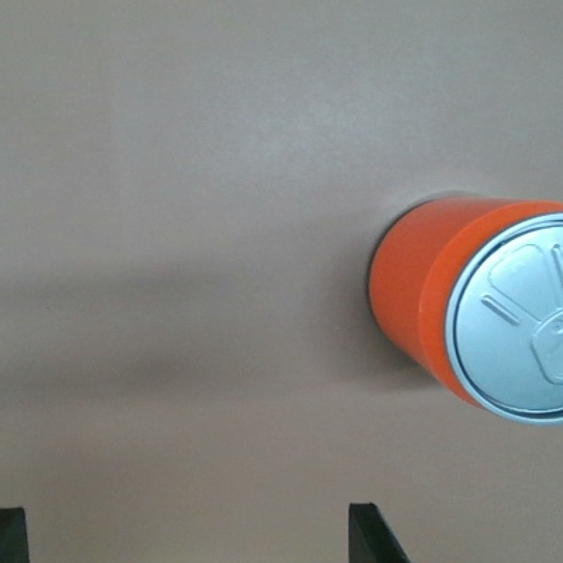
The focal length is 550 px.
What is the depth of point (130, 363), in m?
0.640
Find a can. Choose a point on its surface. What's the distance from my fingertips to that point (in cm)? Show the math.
Where the fingertips would meet: at (189, 512), depth ≈ 16.4 cm
Can: at (527, 304), depth ≈ 41.1 cm
Ahead = object depth − fingertip depth = 41.1 − 16.4 = 24.7 cm
Right of the fingertips ≈ 23.9 cm
Down from the fingertips ≈ -6.7 cm
Total distance = √(ahead² + right² + down²) = √(24.7² + 23.9² + (-6.7)²) = 35.0 cm
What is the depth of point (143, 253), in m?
0.611
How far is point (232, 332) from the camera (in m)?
0.630
